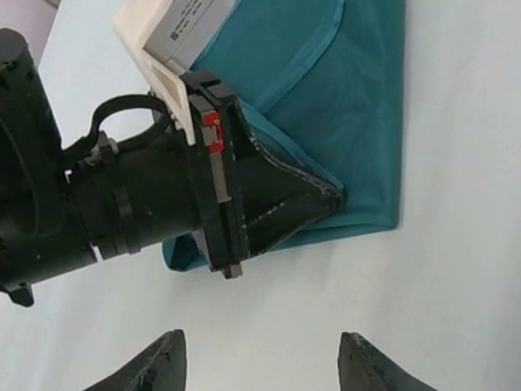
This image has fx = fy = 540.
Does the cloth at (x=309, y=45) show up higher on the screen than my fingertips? Yes.
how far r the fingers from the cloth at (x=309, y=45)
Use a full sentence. Measured at the fingertips, my distance to the cloth is 35.0 cm.
